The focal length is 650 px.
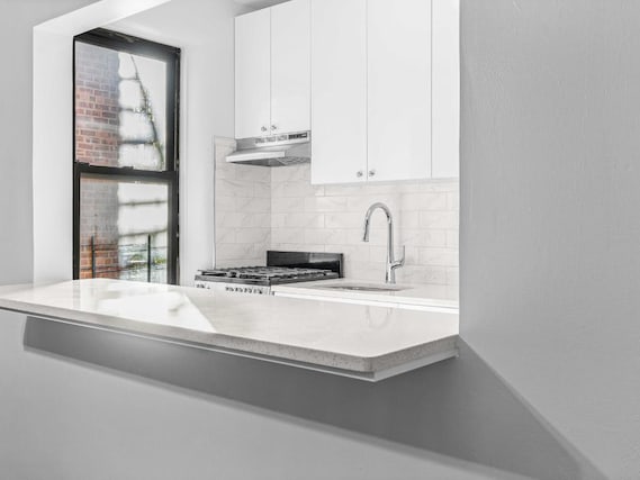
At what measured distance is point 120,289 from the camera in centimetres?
230

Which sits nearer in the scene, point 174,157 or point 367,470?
point 367,470

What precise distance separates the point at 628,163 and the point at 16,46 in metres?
2.42

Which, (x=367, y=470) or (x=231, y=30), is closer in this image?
(x=367, y=470)

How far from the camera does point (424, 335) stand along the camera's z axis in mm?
1383

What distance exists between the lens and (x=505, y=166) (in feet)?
4.33

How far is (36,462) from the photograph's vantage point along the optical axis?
2.59 metres

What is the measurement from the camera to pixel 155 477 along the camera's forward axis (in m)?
2.07

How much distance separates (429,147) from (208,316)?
1969 millimetres

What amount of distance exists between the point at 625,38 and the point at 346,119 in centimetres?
253

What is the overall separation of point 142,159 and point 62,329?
160cm

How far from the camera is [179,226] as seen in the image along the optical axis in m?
3.98

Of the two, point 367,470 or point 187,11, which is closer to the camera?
point 367,470

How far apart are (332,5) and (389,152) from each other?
0.95m

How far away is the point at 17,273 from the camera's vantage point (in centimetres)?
268

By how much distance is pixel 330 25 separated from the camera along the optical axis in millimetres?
3709

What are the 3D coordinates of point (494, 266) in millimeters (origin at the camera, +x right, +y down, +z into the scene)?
(358, 55, 1340)

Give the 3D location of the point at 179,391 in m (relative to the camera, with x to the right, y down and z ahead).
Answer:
(-0.43, 0.47, 2.00)

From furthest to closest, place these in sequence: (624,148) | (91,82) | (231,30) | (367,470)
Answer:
1. (231,30)
2. (91,82)
3. (367,470)
4. (624,148)

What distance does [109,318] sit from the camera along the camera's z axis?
5.47 ft

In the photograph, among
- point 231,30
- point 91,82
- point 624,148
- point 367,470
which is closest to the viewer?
point 624,148

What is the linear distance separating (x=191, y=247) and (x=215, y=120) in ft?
2.69

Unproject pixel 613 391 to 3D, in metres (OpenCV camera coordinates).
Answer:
(0.53, 0.28, 1.19)
